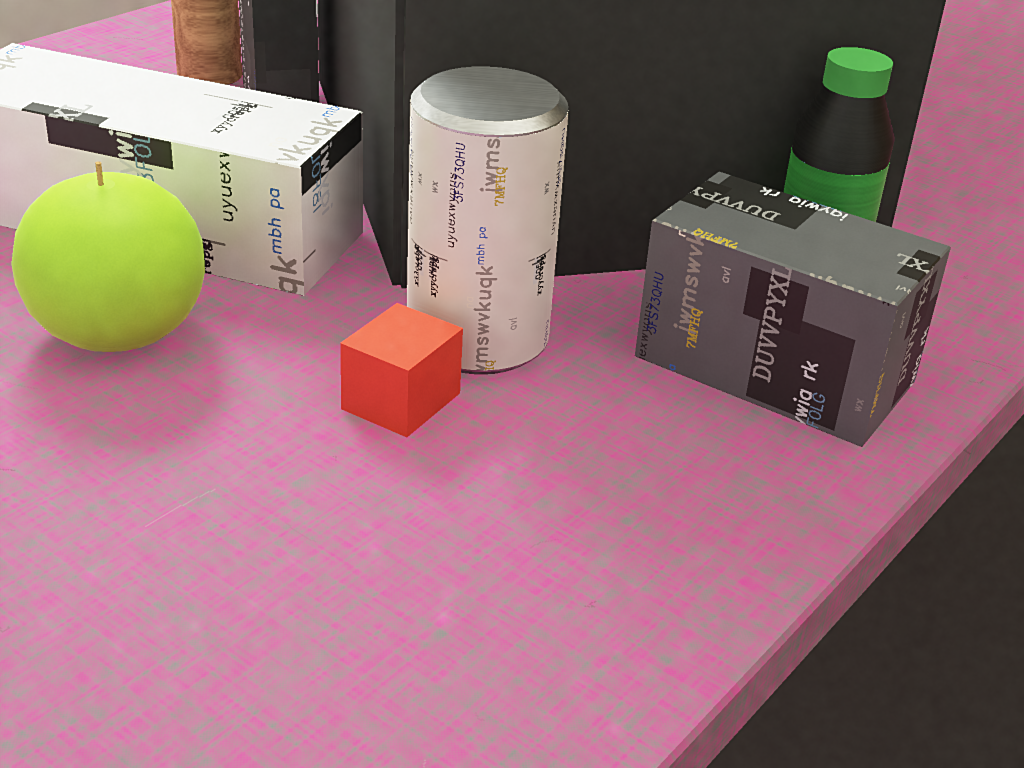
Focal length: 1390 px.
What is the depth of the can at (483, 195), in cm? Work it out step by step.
Physical span ≈ 13.3 cm
Opposite edges: (472, 373), (491, 67)
Span in the image = √((491 - 472)² + (373 - 67)²) = 307 px
Distance = focal length · physical span / span in the image = 1390 · 13.3 / 307 = 60.2 cm
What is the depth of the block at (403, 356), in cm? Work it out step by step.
Physical span ≈ 5.2 cm
Opposite edges: (378, 424), (421, 312)
Span in the image = √((421 - 378)² + (424 - 312)²) = 120 px
Distance = focal length · physical span / span in the image = 1390 · 5.2 / 120 = 60.2 cm
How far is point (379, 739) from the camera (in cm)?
44.5
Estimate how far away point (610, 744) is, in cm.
44.9
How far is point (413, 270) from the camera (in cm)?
60.8
